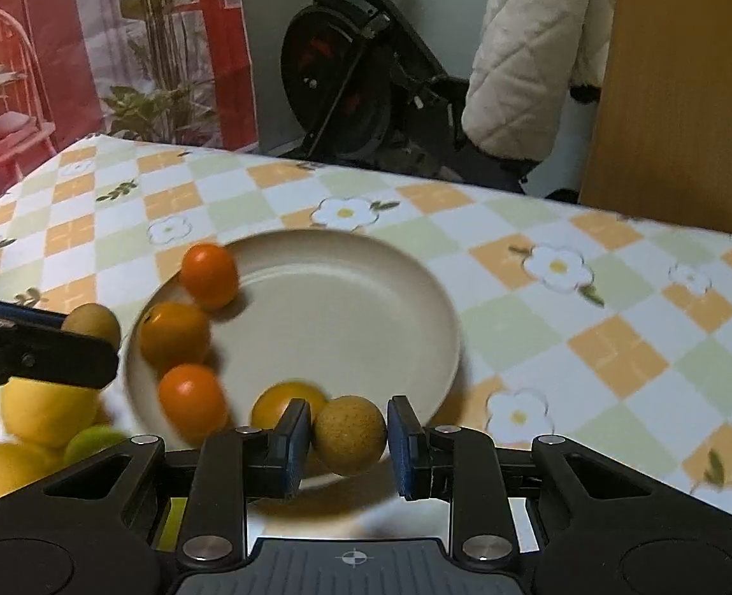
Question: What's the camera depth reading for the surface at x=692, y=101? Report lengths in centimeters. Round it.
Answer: 39 centimetres

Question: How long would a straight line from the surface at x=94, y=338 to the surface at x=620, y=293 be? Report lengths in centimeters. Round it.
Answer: 33 centimetres

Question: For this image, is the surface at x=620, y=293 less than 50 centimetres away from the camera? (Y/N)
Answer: Y

